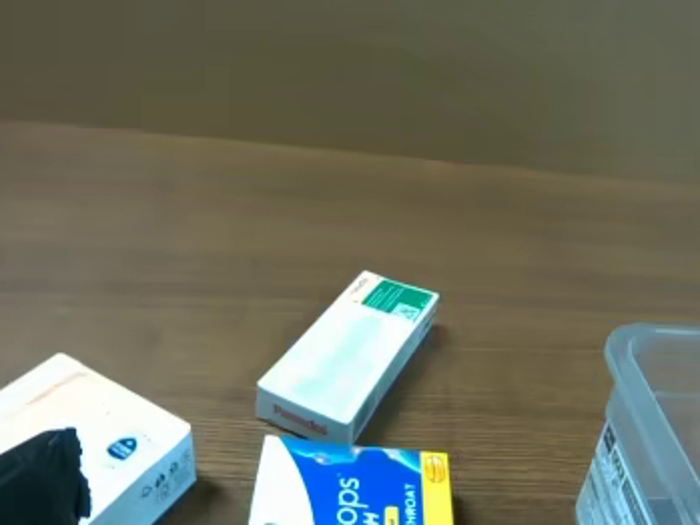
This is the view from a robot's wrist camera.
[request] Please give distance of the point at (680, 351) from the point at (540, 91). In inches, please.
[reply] 15.3 inches
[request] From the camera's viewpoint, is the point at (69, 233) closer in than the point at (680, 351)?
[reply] no
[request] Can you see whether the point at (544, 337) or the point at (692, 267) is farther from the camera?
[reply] the point at (692, 267)
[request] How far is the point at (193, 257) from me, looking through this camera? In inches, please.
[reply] 17.4 inches
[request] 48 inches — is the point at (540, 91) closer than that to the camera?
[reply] yes
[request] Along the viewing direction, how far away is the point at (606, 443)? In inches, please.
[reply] 9.6 inches
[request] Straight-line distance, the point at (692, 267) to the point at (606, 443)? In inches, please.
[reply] 12.2 inches
